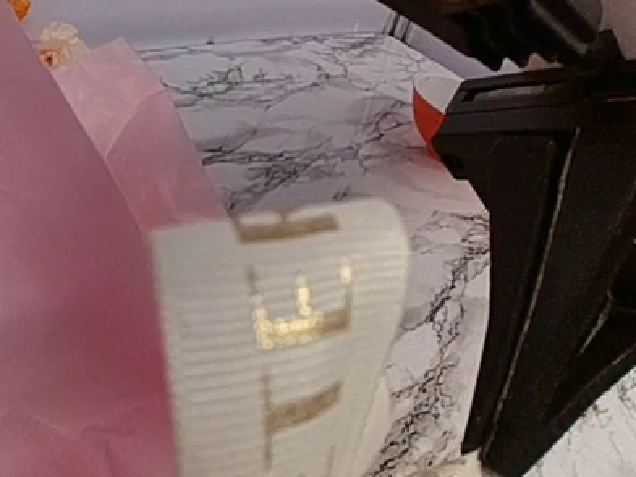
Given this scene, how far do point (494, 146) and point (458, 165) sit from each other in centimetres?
2.4

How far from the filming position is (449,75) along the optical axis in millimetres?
698

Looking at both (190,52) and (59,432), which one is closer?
(59,432)

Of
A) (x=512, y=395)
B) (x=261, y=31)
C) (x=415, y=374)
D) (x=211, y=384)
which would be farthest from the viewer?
(x=261, y=31)

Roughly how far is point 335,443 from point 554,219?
88 millimetres

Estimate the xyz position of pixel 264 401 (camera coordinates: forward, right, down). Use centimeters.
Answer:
(4.1, -0.4, 1.3)

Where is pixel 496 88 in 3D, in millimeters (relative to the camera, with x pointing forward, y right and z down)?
(155, 54, -45)

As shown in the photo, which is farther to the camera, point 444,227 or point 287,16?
point 287,16

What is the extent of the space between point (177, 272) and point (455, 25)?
8.9 centimetres

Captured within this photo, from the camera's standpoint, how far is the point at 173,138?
0.852 feet

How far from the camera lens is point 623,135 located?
10.9 centimetres

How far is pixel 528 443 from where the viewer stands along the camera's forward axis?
4.34 inches

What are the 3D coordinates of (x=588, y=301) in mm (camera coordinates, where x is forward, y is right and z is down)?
(106, 57, 14)

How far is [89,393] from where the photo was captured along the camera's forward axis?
16.6cm

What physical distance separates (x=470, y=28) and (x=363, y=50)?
0.609m

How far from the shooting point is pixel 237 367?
0.129 ft

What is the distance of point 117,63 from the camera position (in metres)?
0.256

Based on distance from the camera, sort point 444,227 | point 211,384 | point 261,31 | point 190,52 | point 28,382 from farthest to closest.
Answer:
1. point 261,31
2. point 190,52
3. point 444,227
4. point 28,382
5. point 211,384

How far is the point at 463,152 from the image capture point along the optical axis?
152 mm

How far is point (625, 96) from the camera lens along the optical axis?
11.6cm

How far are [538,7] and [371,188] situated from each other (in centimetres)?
33.8

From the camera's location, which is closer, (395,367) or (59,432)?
(59,432)
